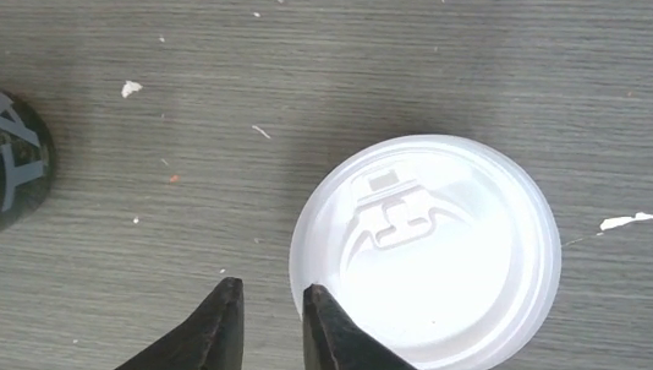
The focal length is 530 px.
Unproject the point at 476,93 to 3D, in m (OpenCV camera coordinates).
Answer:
(0.064, -0.039, 0.237)

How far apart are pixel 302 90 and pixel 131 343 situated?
0.157m

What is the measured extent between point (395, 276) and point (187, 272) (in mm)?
113

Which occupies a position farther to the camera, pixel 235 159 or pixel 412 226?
pixel 235 159

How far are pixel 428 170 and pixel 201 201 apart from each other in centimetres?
11.5

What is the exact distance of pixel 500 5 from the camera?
232 mm

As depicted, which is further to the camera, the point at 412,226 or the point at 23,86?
the point at 23,86

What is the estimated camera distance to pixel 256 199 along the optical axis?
249mm

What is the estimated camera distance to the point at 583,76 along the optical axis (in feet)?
0.766

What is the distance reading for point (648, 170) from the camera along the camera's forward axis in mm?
237

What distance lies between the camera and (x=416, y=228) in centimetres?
19.2

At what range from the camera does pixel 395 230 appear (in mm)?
193

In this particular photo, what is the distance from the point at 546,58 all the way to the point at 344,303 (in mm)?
133

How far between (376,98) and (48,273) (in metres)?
0.188

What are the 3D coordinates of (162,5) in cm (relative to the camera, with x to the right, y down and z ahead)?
(-7.4, -8.0, 23.9)

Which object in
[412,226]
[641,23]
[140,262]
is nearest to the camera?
[412,226]

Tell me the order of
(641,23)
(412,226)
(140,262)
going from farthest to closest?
(140,262) > (641,23) > (412,226)

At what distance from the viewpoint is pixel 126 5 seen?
0.240 m

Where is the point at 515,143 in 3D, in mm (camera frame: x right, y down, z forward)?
(81, -17, 239)

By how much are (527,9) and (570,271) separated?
0.115 metres

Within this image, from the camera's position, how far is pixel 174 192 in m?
0.251

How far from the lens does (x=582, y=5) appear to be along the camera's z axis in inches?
9.04
